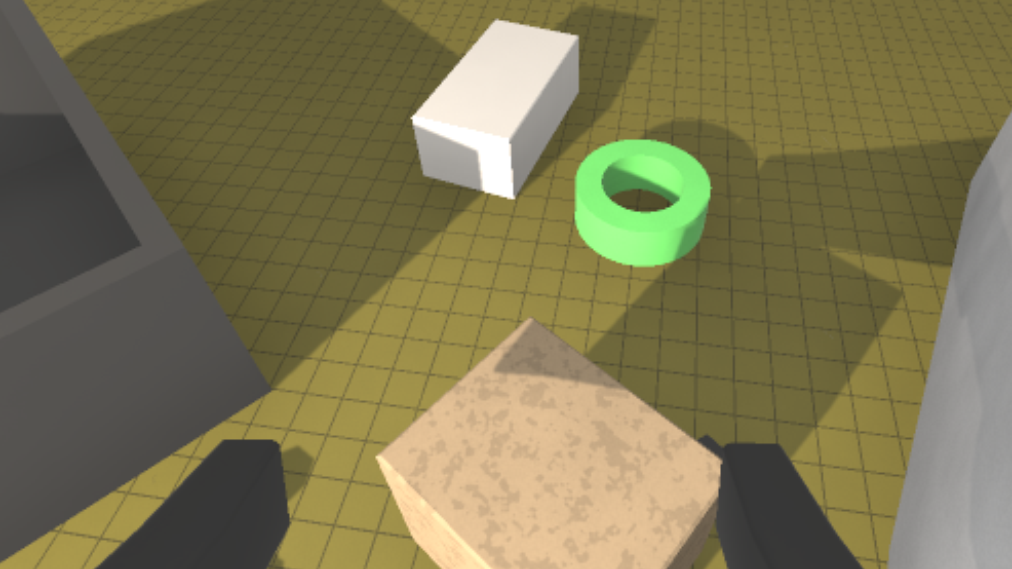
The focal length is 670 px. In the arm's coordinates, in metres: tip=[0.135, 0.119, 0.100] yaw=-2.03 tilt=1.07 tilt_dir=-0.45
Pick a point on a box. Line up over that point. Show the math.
Box: pixel (555, 504)
Spot straight below the gripper: (513, 554)
Error right in the picture ~ 0.008 m
Error up in the picture ~ 0.009 m
Picture right, in the arm's axes = (cos(yaw), sin(yaw)) = (cos(-2.03), sin(-2.03)) = (-0.443, -0.896)
Picture up, in the arm's axes = (-sin(yaw), cos(yaw)) = (0.896, -0.443)
Move = error right * picture right + error up * picture up = 0.008 * (-0.443, -0.896) + 0.009 * (0.896, -0.443) = (0.005, -0.011) m
Goal = tip + move = (0.135, 0.119) + (0.005, -0.011) = (0.140, 0.108) m
Distance to move = sqrt(0.005**2 + (-0.011)**2) = 0.012 m
Lined up before the move (within 0.02 m)? 0.012 < 0.02, so yes
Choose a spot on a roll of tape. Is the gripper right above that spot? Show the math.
Roll of tape: pixel (641, 229)
Spot straight below the gripper: (513, 554)
Error right in the picture ~ 0.037 m
Error up in the picture ~ 0.120 m
Picture right, in the arm's axes = (cos(yaw), sin(yaw)) = (cos(-2.03), sin(-2.03)) = (-0.443, -0.896)
Picture up, in the arm's axes = (-sin(yaw), cos(yaw)) = (0.896, -0.443)
Move = error right * picture right + error up * picture up = 0.037 * (-0.443, -0.896) + 0.120 * (0.896, -0.443) = (0.091, -0.086) m
Goal = tip + move = (0.135, 0.119) + (0.091, -0.086) = (0.226, 0.033) m
Distance to move = sqrt(0.091**2 + (-0.086)**2) = 0.125 m
Lined up (within 0.02 m)? 0.125 >= 0.02, so no
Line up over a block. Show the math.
Block: pixel (497, 107)
Spot straight below the gripper: (513, 554)
Error right in the picture ~ -0.019 m
Error up in the picture ~ 0.174 m
Picture right, in the arm's axes = (cos(yaw), sin(yaw)) = (cos(-2.03), sin(-2.03)) = (-0.443, -0.896)
Picture up, in the arm's axes = (-sin(yaw), cos(yaw)) = (0.896, -0.443)
Move = error right * picture right + error up * picture up = -0.019 * (-0.443, -0.896) + 0.174 * (0.896, -0.443) = (0.164, -0.060) m
Goal = tip + move = (0.135, 0.119) + (0.164, -0.060) = (0.299, 0.059) m
Distance to move = sqrt(0.164**2 + (-0.060)**2) = 0.175 m
Lined up before the move (within 0.02 m)? 0.175 >= 0.02, so no
